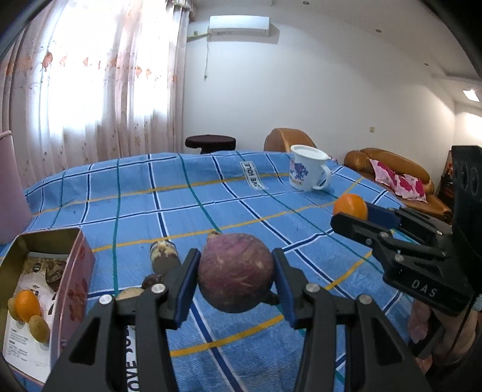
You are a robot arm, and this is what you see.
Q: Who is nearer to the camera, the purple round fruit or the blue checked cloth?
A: The purple round fruit, by the look of it.
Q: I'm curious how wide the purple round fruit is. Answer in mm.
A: Close to 41 mm.
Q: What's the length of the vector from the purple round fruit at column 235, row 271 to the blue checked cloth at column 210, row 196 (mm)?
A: Around 287 mm.
